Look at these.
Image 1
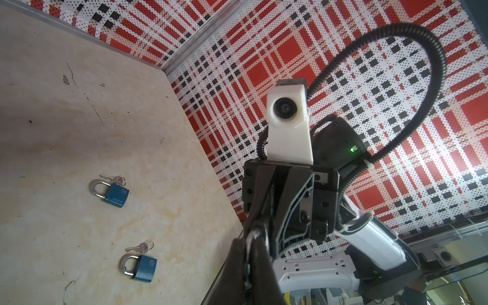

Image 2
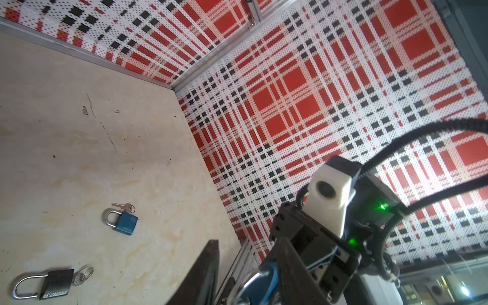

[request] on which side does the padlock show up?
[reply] Left.
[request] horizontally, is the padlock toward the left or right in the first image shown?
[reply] Left.
